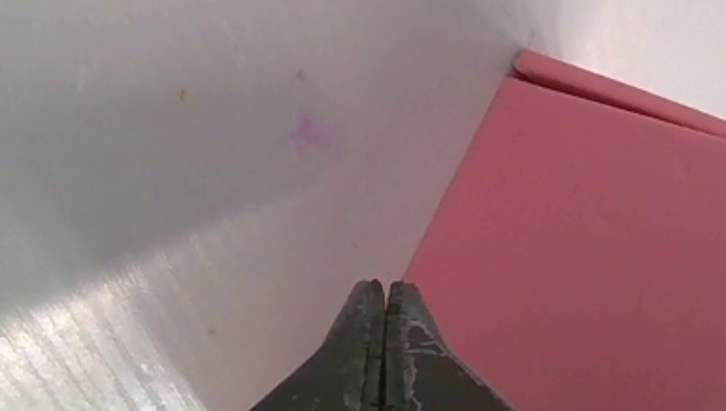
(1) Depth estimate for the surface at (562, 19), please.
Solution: about 19.2 cm
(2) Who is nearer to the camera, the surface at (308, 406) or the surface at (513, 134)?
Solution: the surface at (308, 406)
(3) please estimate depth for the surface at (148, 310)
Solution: about 15.2 cm
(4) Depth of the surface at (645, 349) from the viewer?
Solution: about 14.5 cm
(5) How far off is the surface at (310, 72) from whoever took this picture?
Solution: about 15.4 cm
